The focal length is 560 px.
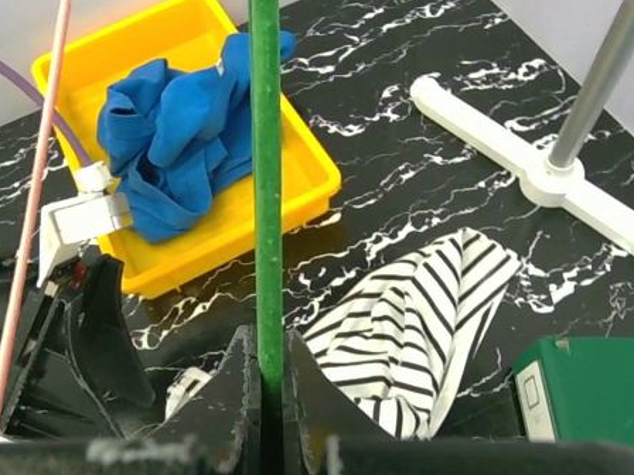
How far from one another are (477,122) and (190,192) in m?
0.325

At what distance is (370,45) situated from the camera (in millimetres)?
735

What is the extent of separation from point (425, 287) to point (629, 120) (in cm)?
31.6

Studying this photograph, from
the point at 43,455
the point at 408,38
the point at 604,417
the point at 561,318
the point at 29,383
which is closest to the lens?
the point at 43,455

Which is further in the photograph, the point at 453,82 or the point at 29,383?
the point at 453,82

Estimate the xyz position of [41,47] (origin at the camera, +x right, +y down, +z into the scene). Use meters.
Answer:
(-0.350, -0.242, 0.691)

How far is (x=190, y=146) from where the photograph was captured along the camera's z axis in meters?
0.594

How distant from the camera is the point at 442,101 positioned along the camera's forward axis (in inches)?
25.50

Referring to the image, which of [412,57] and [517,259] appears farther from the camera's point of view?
[412,57]

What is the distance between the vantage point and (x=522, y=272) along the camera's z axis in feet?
1.841

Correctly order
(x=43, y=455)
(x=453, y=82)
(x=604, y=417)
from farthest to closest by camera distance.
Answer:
(x=453, y=82)
(x=604, y=417)
(x=43, y=455)

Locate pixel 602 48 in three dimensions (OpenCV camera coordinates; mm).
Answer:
(217, -144, 443)

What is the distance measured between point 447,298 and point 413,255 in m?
0.062

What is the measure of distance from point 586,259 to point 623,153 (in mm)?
143

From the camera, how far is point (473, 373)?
513 mm

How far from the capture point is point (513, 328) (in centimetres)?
53.2

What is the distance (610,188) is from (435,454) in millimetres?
647

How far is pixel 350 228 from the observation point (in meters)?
0.599

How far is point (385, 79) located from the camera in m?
0.703

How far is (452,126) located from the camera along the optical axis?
0.642 metres

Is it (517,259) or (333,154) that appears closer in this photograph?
(517,259)

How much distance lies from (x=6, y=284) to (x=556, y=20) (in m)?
0.644

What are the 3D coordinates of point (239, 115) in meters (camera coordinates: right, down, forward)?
(-0.089, -0.139, 0.636)
